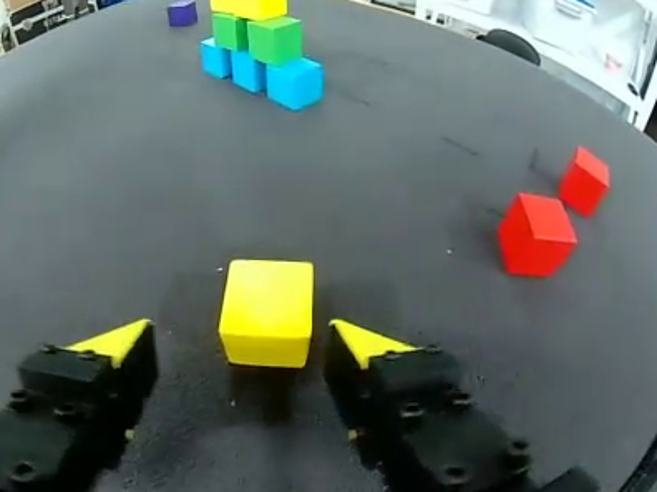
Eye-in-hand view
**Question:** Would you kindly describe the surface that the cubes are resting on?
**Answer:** They are resting on a dark grey, flat surface with a few small marks and specks.

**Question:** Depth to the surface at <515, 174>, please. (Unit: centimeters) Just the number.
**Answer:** 21.6

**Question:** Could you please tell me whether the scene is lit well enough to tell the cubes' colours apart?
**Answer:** Yes, the lighting is bright enough to tell the cubes' colours apart clearly.

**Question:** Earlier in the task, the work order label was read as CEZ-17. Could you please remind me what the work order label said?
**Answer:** It said CEZ-17.

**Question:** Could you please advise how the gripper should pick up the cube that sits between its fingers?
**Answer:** Keep the fingers lined up with two opposite sides of the cube, close them gently, and lift it straight up.

